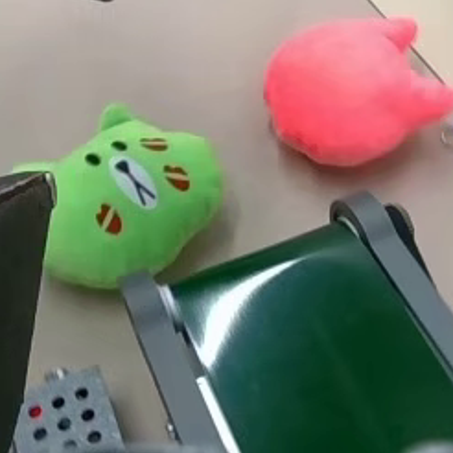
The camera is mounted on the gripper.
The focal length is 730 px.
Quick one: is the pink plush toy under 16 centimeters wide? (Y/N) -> Y
